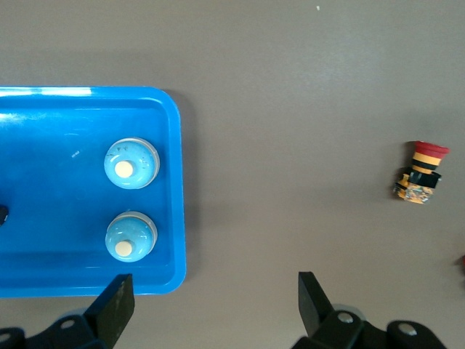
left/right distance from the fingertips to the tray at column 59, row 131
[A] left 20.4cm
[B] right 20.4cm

A

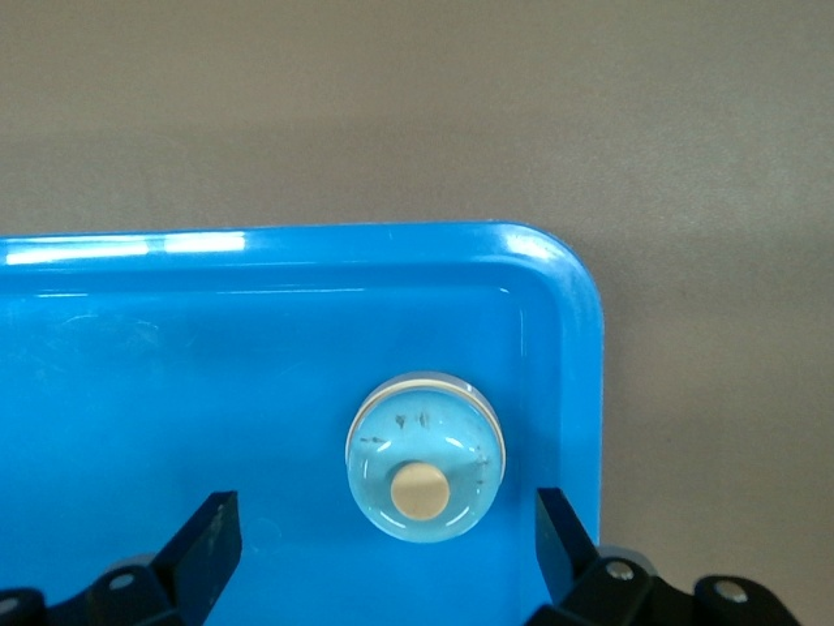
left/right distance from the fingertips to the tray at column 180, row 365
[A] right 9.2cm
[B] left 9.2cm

B

